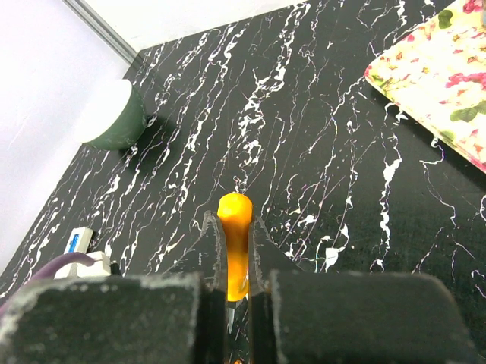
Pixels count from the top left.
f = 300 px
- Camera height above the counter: 29.7 cm
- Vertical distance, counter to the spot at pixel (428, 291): 25.3 cm
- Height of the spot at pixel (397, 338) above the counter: 25.6 cm
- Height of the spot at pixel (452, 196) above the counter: 0.0 cm
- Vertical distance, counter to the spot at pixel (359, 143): 0.0 cm
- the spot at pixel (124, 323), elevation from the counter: 27.2 cm
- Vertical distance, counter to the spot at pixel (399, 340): 25.6 cm
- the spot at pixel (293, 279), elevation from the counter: 26.2 cm
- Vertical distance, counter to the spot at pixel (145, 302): 27.1 cm
